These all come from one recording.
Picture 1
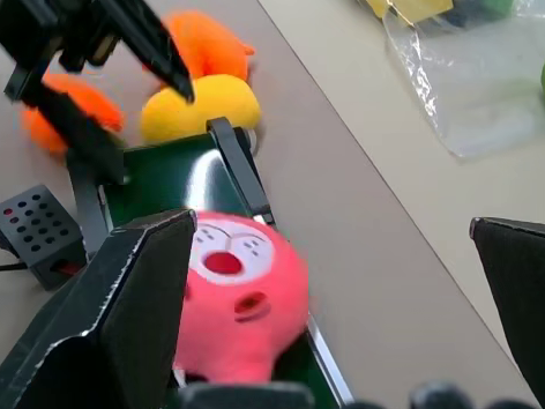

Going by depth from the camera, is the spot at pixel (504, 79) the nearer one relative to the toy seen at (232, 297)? no
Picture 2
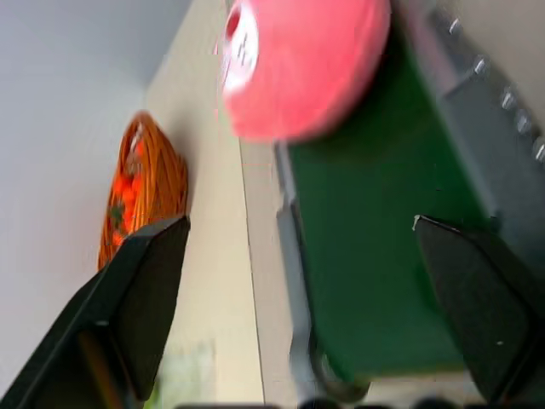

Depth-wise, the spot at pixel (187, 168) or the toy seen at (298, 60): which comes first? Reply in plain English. That would be the toy seen at (298, 60).
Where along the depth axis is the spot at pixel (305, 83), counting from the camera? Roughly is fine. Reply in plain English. It's 6 inches away.
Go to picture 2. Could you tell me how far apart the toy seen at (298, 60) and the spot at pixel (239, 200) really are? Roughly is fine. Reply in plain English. Roughly 8 inches.
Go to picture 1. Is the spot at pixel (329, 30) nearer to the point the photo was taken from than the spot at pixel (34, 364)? no
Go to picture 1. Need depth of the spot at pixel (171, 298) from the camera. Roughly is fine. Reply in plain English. 3 inches from the camera.
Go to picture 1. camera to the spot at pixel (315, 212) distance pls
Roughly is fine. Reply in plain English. Close to 15 inches.
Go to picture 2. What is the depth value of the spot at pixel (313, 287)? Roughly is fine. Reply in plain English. Close to 6 inches.
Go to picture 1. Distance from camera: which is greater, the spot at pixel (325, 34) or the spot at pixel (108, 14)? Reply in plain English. It would be the spot at pixel (325, 34).
